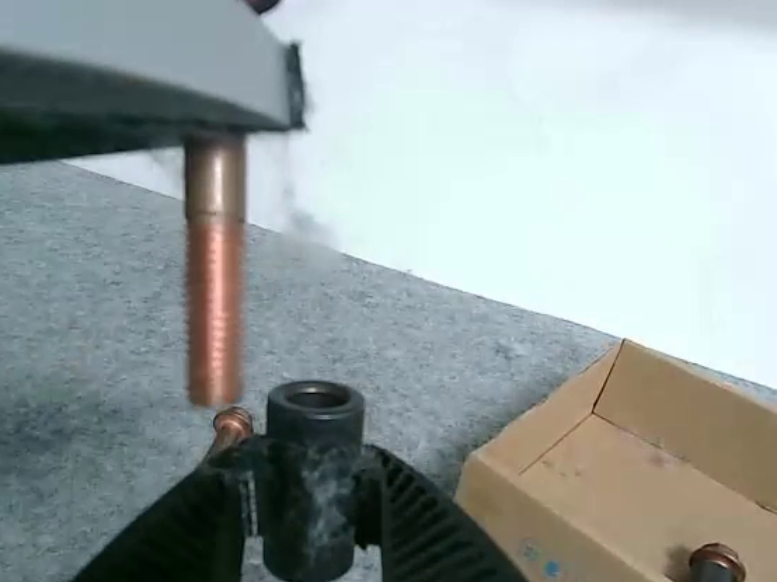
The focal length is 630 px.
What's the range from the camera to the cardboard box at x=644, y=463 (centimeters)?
33.5 centimeters
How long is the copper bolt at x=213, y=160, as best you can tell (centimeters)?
3.9 centimeters
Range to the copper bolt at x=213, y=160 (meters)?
0.092 meters
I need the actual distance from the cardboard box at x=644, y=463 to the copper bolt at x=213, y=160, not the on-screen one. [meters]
0.315 meters
